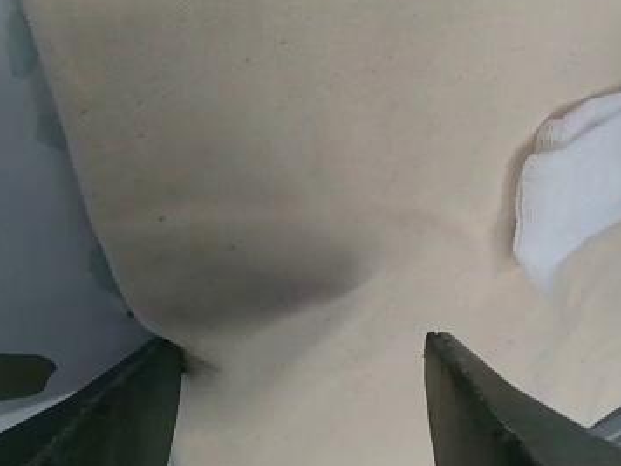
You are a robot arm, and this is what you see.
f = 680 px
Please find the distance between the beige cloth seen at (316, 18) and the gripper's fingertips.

The beige cloth is 6.9 cm away.

